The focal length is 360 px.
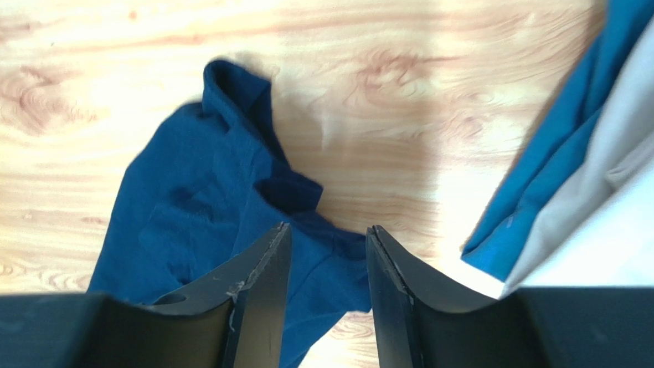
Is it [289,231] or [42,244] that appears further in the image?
[42,244]

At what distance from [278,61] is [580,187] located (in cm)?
19.2

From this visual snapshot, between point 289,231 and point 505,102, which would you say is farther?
point 505,102

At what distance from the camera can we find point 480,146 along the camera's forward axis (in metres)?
0.221

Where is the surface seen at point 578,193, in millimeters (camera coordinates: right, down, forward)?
(128, 5, 180)

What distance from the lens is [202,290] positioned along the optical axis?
0.078m

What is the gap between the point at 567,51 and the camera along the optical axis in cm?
19.6

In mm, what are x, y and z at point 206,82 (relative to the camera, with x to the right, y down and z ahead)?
(-81, -68, 240)

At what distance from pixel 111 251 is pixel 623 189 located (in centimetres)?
36.5

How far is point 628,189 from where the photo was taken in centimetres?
15.1

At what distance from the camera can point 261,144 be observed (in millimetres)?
238

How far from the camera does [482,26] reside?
20.4 centimetres

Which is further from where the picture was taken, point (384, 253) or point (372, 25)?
point (372, 25)

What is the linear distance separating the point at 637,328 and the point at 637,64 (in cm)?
18.6

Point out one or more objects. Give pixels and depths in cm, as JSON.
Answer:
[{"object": "tan t-shirt", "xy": [634, 156], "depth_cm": 16.1}, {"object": "blue cloth", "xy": [552, 156], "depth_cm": 19.5}, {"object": "navy t-shirt", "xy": [186, 198], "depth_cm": 28.6}]

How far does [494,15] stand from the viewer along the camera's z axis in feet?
0.660

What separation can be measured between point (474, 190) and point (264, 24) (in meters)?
0.176

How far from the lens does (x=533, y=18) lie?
0.197 meters
